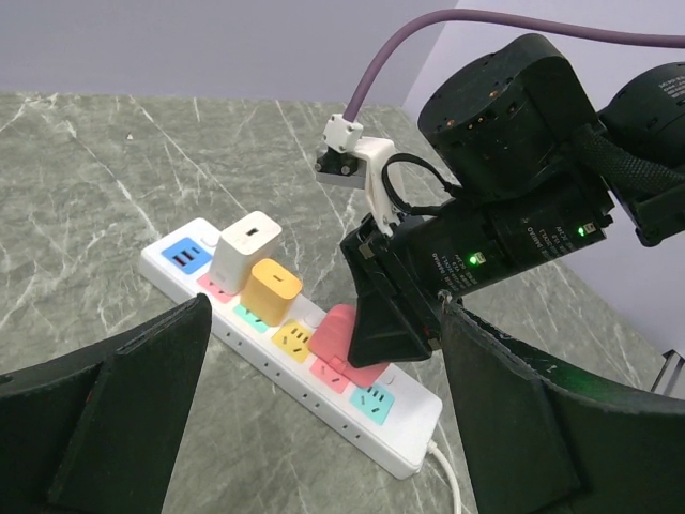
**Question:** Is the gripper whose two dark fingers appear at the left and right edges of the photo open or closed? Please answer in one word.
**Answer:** Open

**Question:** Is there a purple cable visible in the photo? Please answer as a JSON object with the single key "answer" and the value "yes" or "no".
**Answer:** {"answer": "yes"}

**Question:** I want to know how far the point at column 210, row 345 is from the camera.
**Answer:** Around 36.5cm

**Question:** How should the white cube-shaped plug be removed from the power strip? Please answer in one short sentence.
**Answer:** Grip its body firmly by the sides and pull it straight out while holding the strip steady.

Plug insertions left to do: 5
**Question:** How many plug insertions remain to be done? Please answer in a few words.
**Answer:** 5 plug insertions

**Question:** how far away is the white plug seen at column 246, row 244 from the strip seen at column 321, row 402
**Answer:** Around 14.3cm

